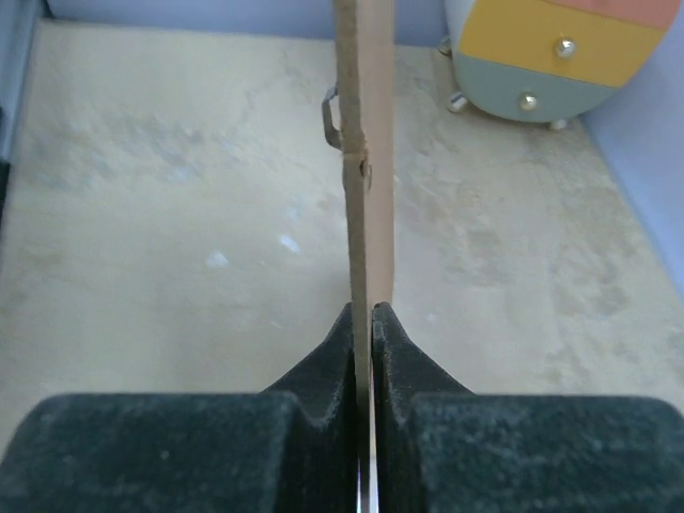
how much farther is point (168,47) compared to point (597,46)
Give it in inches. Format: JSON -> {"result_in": 3.4}
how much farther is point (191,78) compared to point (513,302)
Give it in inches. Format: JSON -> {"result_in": 3.2}
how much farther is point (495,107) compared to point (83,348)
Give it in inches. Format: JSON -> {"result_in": 7.8}
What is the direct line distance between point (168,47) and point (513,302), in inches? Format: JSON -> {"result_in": 20.0}
